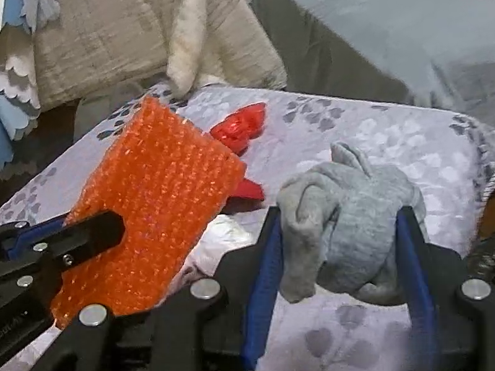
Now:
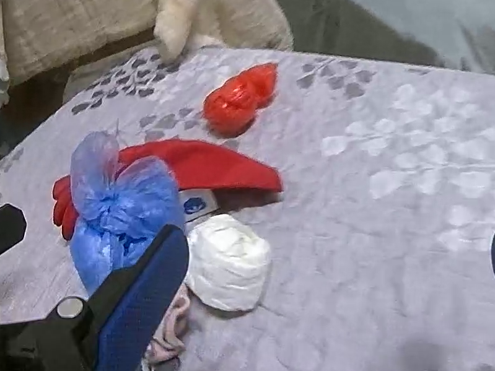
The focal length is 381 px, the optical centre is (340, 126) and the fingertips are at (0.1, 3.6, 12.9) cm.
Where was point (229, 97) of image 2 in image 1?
[228, 130]
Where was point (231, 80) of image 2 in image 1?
[230, 116]
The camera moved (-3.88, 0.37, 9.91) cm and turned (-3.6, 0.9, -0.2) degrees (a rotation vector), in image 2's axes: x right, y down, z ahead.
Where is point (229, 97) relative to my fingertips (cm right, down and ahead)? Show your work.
Same point in image 1: (228, 130)
Lens distortion: small
With the camera's turn undone = (228, 130) rotated by (3.6, -0.9, 0.2) degrees = (221, 106)
Disparity in y = 106 - 97 = 9 px, too small to triangulate
Depth by eye: about 33.6 cm
Right of the camera: about -10.1 cm
Down from the camera: about -2.6 cm
From the fingertips = (right, down, depth) - fingertips = (-10.1, -2.6, 33.6) - (0.1, 3.6, 12.9) = (-10.2, -6.2, 20.7) cm
Between the fingers? no
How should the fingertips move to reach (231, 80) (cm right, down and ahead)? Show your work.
Same point in image 1: (230, 116)
Lens distortion: too large to triangulate
Depth by eye: about 35.0 cm
Right of the camera: about -10.4 cm
Down from the camera: about -4.3 cm
From the fingertips = (right, down, depth) - fingertips = (-10.4, -4.3, 35.0) - (0.1, 3.6, 12.9) = (-10.5, -7.9, 22.1) cm
Between the fingers? no
